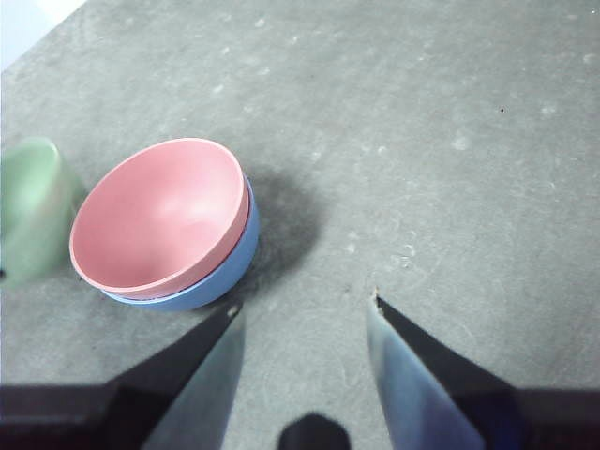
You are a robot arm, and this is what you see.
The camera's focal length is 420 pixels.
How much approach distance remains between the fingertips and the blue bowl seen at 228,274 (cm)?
17.0
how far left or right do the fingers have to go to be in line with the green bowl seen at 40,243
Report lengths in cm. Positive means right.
-23.9
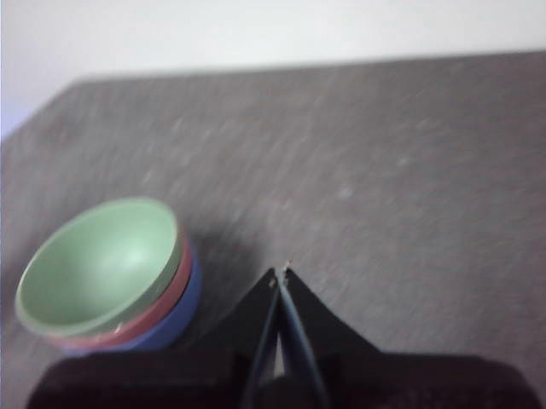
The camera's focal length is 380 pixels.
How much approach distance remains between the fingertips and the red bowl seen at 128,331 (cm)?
14.0
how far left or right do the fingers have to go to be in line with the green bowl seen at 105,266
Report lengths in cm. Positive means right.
-19.2
